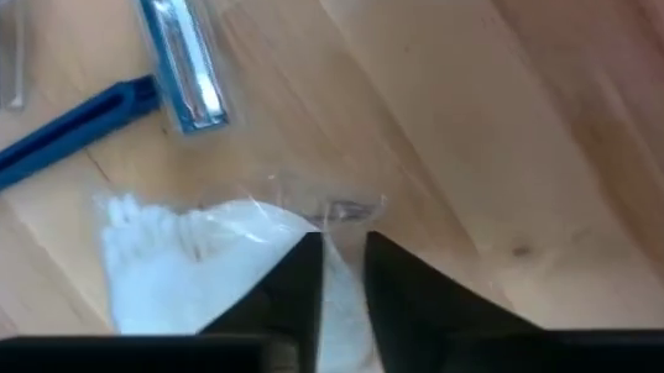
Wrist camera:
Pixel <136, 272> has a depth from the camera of 12.1 centimeters.
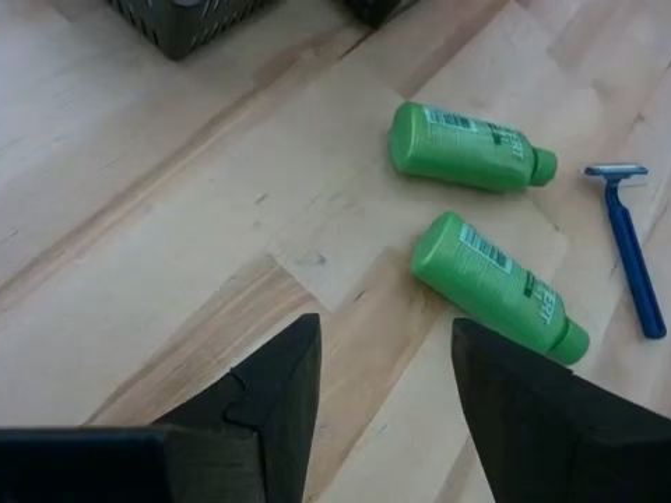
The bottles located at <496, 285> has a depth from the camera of 20.9 centimeters.
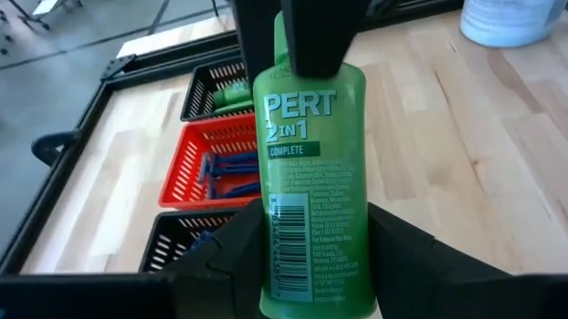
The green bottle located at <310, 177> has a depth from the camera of 8.3 centimeters.
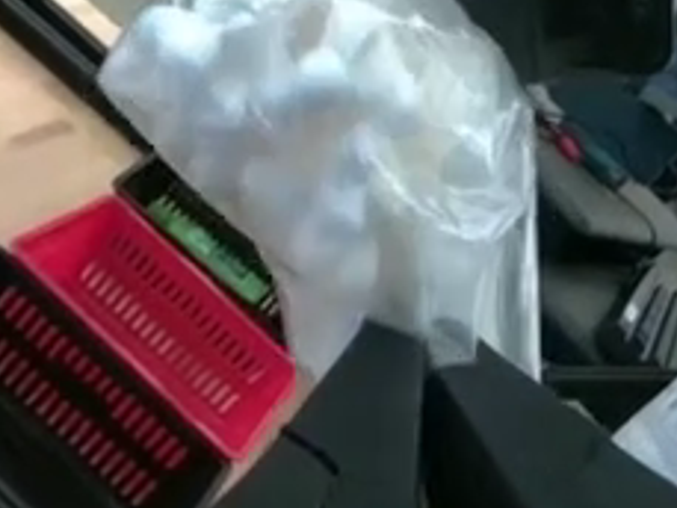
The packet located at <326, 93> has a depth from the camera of 10.6 centimeters.
